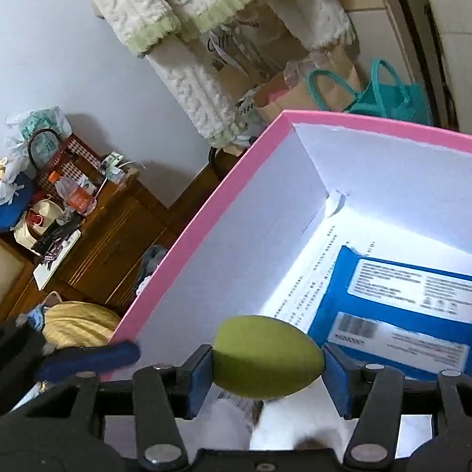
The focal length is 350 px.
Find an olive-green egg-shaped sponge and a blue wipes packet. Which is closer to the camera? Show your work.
Olive-green egg-shaped sponge: pixel (263, 358), depth ≈ 13.6 cm
Blue wipes packet: pixel (424, 322), depth ≈ 20.6 cm
Comparison: 13.6 < 20.6
Closer to the camera: olive-green egg-shaped sponge
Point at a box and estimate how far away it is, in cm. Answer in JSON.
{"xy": [409, 193], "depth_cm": 21.8}
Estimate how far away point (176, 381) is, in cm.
10.4
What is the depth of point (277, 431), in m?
0.161
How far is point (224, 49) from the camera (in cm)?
114.1
